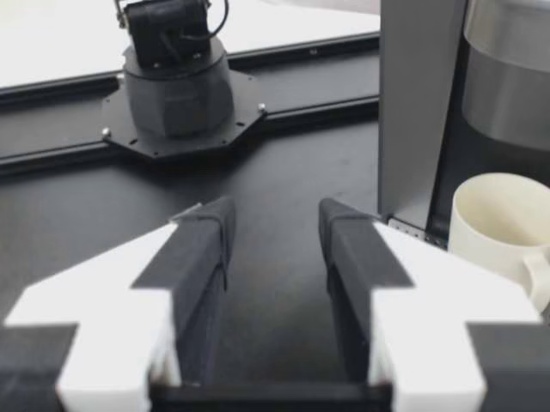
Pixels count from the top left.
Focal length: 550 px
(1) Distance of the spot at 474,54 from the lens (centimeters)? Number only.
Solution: 31.3
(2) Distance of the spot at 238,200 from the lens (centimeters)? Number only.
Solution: 58.8
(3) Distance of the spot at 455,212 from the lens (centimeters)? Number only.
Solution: 39.4
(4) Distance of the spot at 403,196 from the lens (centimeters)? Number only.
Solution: 49.5
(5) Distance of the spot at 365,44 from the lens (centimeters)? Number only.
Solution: 82.4
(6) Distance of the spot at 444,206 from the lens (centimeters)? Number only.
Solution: 48.8
